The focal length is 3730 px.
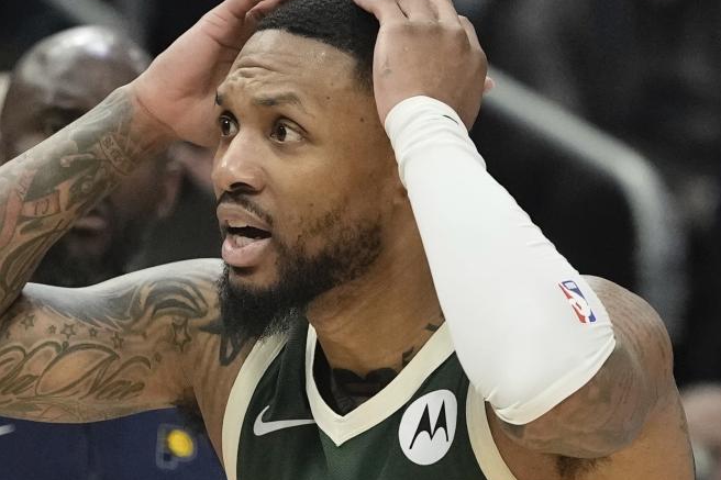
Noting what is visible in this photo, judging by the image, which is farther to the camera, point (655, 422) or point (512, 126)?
point (512, 126)

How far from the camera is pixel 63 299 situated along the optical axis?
22.0ft

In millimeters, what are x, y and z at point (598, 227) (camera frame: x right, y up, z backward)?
(839, 43, -13173)

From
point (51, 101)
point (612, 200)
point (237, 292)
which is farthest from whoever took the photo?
point (612, 200)

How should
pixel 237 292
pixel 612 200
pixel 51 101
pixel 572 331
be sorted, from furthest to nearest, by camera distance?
pixel 612 200, pixel 51 101, pixel 237 292, pixel 572 331

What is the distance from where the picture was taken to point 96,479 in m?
7.65

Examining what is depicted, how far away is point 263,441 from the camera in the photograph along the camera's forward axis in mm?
6375

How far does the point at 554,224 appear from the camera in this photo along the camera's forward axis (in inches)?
525

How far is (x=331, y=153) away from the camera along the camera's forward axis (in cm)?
604

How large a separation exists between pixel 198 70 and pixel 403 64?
3.02ft

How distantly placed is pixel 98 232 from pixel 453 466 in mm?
2356

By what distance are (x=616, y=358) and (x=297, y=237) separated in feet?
2.92

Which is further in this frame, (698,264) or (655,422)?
(698,264)

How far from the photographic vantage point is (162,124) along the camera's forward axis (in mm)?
6711

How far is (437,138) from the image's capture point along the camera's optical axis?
5.54m

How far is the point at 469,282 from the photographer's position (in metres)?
5.28

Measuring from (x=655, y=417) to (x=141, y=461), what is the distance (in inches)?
90.6

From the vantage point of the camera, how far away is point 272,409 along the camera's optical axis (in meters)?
6.44

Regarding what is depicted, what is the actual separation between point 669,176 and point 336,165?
8.11 metres

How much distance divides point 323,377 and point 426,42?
34.4 inches

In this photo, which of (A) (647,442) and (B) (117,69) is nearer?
(A) (647,442)

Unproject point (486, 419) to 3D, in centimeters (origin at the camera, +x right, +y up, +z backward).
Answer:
(19, -28, -576)

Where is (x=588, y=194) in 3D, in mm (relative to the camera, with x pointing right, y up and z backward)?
(812, 160, -13314)
